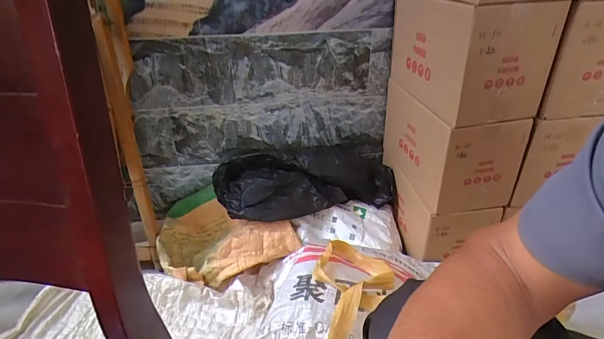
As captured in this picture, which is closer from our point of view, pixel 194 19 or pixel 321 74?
pixel 194 19

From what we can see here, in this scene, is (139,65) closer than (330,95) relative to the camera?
Yes

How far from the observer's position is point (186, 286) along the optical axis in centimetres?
88.3

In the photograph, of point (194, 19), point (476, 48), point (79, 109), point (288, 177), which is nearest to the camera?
point (79, 109)

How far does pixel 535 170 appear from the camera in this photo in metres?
0.88

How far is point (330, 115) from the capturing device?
3.774ft

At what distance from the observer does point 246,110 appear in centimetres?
104.9

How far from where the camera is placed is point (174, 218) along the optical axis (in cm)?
110.7

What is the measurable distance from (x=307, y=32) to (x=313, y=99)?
19.7 cm

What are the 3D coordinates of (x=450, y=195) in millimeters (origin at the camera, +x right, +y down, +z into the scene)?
(369, 65, 885)

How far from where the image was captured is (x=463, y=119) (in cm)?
78.8

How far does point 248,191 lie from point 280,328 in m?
0.45

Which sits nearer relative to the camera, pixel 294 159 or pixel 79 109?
pixel 79 109

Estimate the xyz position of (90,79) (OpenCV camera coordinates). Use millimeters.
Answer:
(-163, -69, 275)

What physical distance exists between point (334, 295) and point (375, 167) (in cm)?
61.0

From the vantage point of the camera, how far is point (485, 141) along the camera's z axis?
2.701ft

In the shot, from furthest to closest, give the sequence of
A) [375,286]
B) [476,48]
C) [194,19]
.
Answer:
[194,19]
[476,48]
[375,286]

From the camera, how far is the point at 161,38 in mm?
863

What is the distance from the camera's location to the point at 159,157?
1.08 meters

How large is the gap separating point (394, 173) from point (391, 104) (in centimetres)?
22.3

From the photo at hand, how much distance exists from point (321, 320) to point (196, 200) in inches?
25.90

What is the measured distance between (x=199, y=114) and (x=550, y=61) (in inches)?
34.18

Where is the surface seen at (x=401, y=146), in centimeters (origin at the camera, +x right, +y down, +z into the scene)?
(30.5, -7.2, 109.2)
